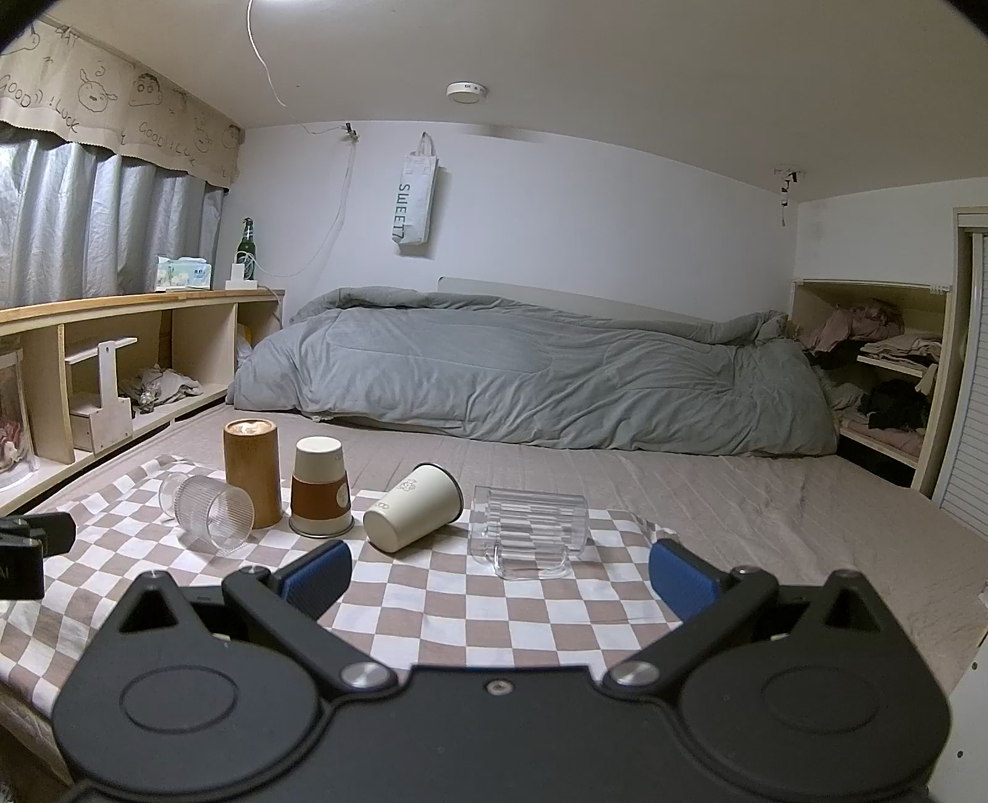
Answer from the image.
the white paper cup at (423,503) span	12 cm.
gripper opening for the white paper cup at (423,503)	7 cm.
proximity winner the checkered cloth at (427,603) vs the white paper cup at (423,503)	The checkered cloth.
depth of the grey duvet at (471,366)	123 cm.
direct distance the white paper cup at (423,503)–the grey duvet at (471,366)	77 cm.
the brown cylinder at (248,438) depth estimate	46 cm.
